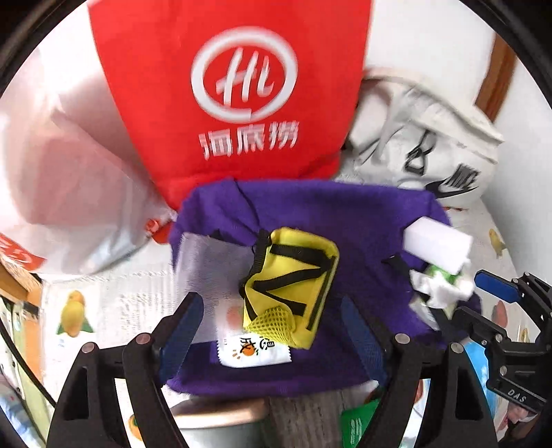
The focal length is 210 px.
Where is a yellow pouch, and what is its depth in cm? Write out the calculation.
Position in the image: (284, 289)
Edges: (248, 273), (325, 297)
Size in the image = sqrt((325 - 248)^2 + (297 - 273)^2) = 81 px
Real size ≈ 6.8 cm
Depth = focal length * real size / size in the image = 210 * 6.8 / 81 = 17.6 cm
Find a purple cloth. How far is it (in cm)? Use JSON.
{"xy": [365, 220], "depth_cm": 24.7}
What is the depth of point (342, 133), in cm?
20.3
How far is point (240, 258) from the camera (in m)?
0.193
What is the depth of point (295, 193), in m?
0.235
